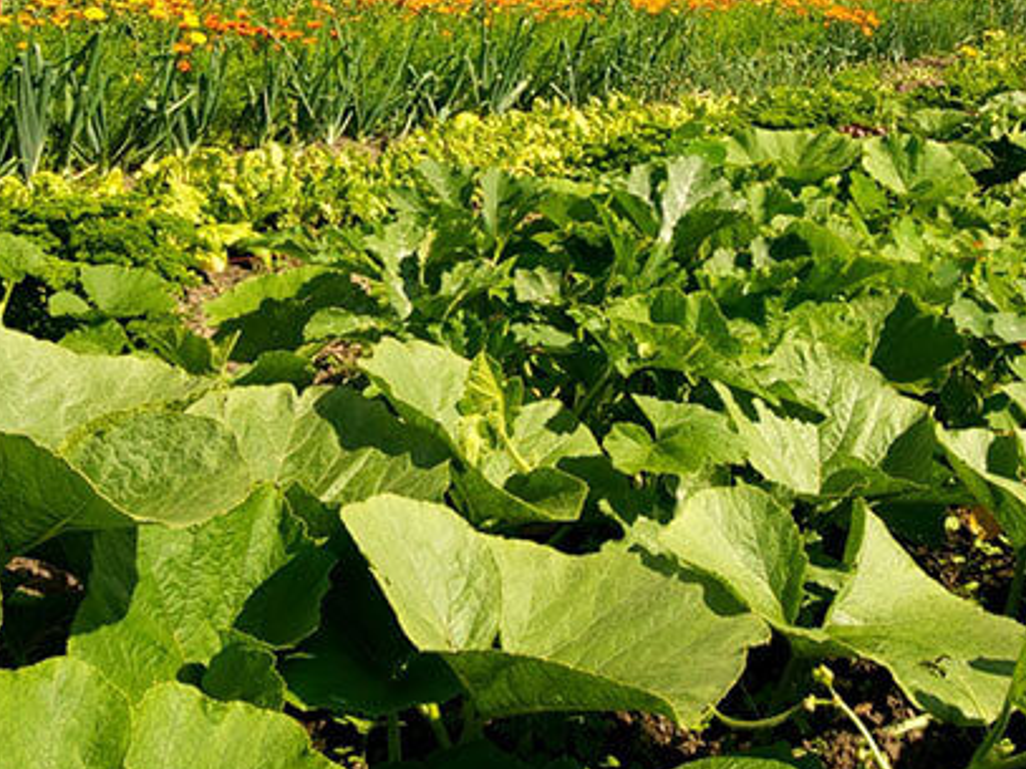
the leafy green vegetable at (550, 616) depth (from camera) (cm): 81.6
